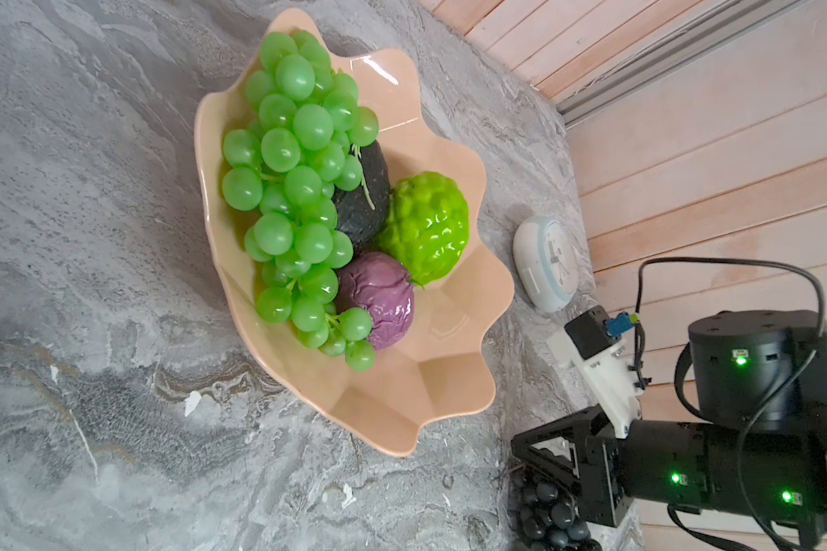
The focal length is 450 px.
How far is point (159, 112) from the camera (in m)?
0.255
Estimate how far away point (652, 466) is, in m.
0.326
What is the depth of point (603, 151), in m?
0.749
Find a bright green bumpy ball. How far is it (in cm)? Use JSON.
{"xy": [425, 231], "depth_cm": 29.1}
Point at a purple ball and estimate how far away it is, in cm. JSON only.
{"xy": [377, 286], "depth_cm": 27.1}
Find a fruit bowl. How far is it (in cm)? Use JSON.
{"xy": [429, 380], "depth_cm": 31.5}
